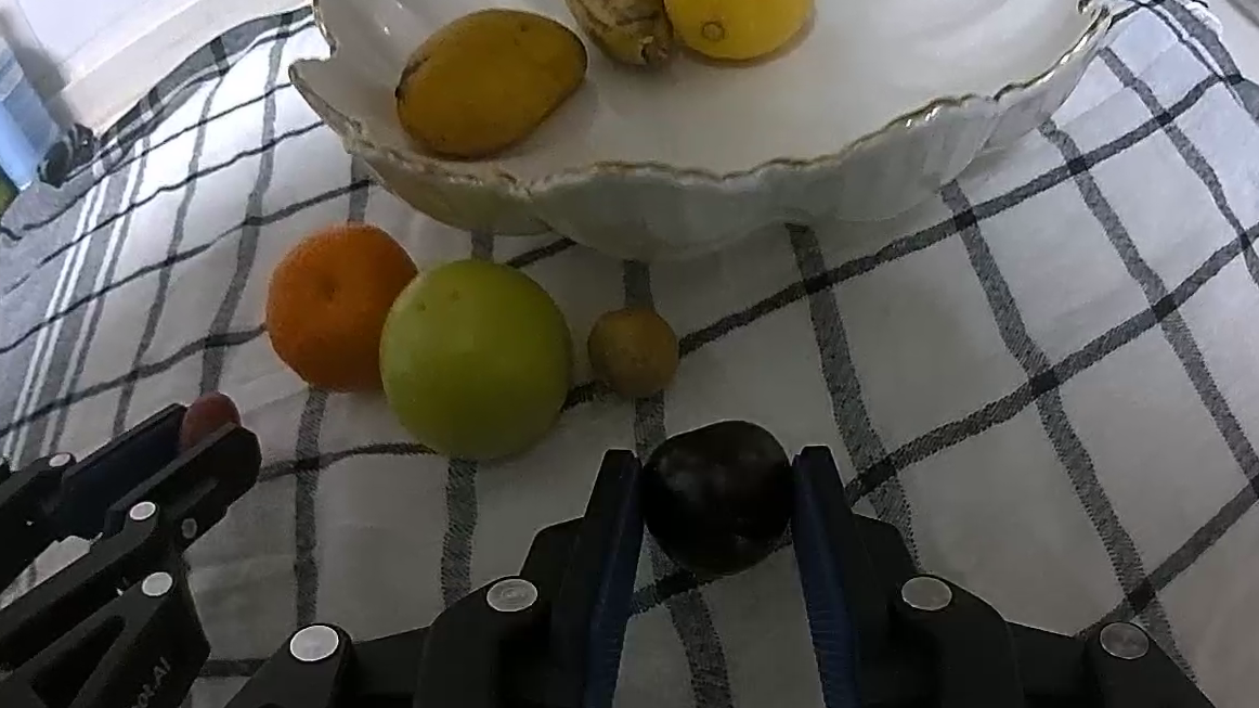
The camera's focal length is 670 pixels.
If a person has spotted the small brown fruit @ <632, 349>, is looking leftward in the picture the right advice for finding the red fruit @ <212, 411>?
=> Yes.
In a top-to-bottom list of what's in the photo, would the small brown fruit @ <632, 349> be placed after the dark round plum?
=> No.
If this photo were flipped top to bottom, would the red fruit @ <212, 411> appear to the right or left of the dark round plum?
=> Left.
